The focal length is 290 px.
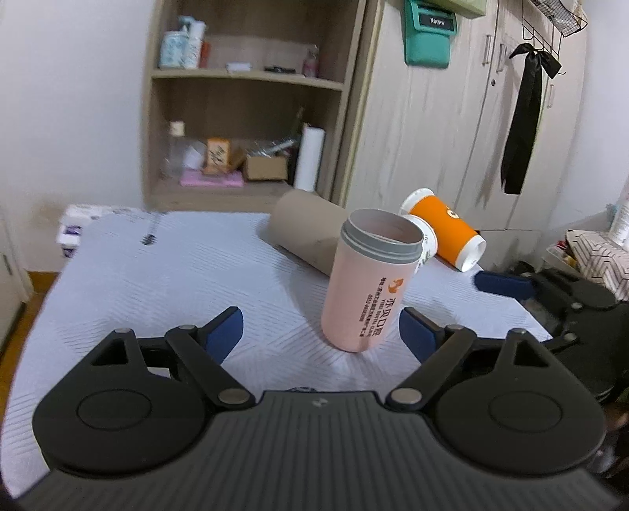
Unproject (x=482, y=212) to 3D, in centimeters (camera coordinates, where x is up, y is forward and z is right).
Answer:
(10.2, 90.8, 57.3)

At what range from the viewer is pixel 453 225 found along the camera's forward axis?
40.1 cm

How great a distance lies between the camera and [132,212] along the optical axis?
0.379 metres

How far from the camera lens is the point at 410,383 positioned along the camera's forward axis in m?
0.064

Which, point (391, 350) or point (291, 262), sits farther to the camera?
point (291, 262)

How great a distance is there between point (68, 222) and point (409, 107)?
1.015 m

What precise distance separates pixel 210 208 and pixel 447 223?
0.528m

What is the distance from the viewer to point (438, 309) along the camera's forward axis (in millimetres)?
316

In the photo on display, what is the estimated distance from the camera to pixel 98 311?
212mm

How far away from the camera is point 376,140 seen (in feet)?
2.202

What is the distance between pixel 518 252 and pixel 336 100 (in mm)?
1093

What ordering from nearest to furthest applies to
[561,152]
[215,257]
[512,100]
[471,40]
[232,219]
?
[215,257], [232,219], [471,40], [512,100], [561,152]

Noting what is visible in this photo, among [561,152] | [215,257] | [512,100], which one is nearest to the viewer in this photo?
[215,257]

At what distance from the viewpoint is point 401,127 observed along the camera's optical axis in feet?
2.193

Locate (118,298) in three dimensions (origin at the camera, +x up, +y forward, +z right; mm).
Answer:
(-55, 234, -193)

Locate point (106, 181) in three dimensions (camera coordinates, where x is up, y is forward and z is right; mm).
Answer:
(225, 871, -789)

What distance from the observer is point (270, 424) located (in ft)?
0.167

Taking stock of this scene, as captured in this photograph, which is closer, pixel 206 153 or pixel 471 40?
pixel 471 40

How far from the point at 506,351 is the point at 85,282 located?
347mm

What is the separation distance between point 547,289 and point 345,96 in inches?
24.93

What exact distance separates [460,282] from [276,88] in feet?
2.583

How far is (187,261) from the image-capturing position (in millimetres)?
311

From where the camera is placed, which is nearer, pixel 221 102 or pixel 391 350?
pixel 391 350
